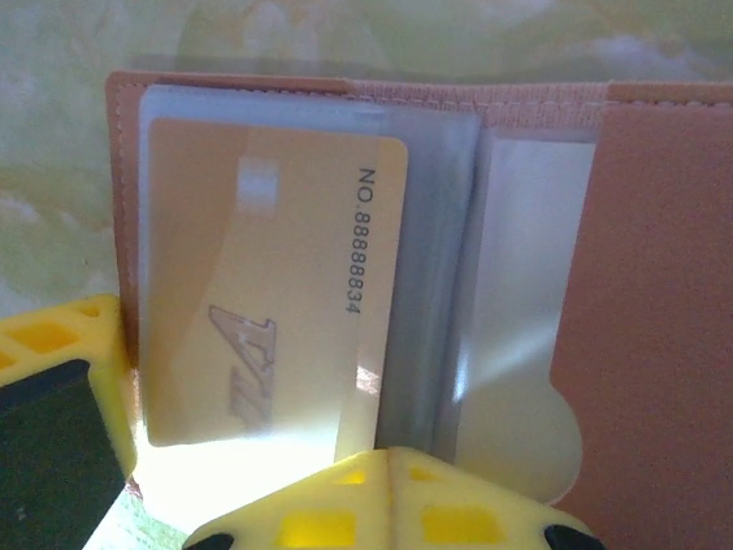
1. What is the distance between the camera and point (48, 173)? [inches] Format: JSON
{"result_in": 5.2}
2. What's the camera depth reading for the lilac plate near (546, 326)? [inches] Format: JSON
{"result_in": null}
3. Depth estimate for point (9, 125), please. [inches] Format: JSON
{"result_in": 5.4}
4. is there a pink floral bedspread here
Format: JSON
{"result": false}
